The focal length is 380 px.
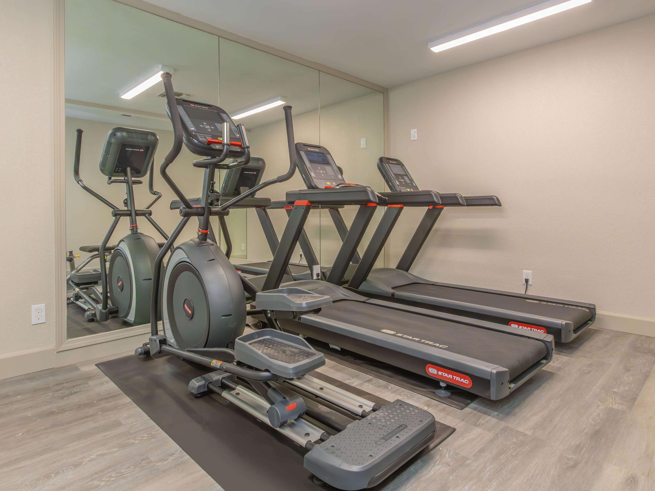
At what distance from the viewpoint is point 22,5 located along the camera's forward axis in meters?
2.27

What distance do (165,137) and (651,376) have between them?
12.0 ft

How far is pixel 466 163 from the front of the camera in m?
4.31

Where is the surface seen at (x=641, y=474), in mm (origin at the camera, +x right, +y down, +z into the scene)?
(1166, 852, 1427)

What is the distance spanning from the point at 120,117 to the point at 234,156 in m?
1.26

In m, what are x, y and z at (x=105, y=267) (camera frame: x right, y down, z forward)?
(-1.68, 0.17, 2.82)

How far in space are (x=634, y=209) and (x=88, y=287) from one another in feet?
14.8

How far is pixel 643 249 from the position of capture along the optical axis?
127 inches

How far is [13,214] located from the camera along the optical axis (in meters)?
2.28

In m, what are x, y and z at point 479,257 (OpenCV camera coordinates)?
(1.68, 0.13, 4.21)

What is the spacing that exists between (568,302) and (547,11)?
2.36m

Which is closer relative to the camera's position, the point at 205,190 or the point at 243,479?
the point at 243,479

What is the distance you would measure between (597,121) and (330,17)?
99.5 inches

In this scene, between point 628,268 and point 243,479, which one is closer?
point 243,479

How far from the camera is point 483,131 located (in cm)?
416

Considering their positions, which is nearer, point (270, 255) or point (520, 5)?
point (520, 5)

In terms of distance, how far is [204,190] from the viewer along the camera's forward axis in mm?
2194

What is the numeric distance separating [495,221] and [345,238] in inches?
69.2

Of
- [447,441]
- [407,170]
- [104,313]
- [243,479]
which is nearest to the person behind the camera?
[243,479]

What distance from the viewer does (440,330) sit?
244cm

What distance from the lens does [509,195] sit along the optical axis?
3.98 metres

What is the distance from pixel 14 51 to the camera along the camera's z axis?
225 cm

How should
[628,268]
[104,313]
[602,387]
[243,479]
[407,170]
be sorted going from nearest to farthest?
[243,479], [602,387], [104,313], [628,268], [407,170]
